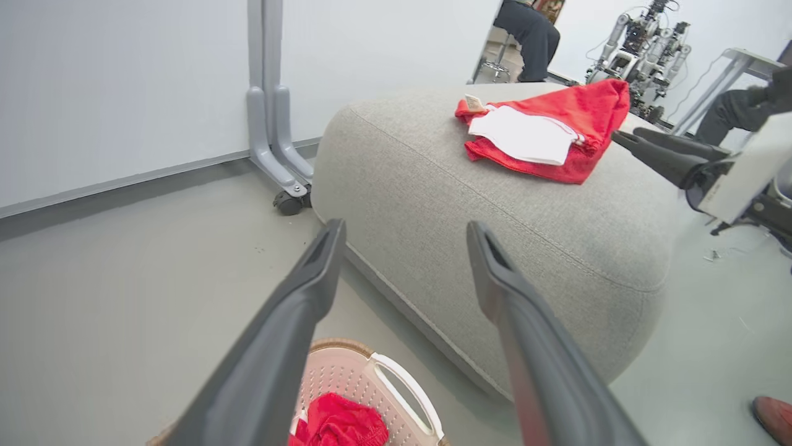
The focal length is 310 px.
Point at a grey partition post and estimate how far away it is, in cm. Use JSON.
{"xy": [271, 124], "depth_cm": 76.5}
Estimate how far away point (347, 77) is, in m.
0.87
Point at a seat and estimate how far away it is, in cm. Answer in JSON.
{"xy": [494, 216], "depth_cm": 36.9}
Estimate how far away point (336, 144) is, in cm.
50.9
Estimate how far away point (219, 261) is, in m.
0.59
